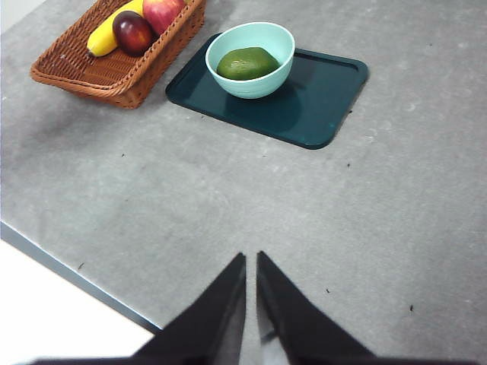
Of the two, the dark tray seen at (319, 99) and the banana seen at (110, 30), the one nearest the camera is the dark tray.
Judging from the image, the dark green avocado seen at (246, 63) is about 8.1 cm long.
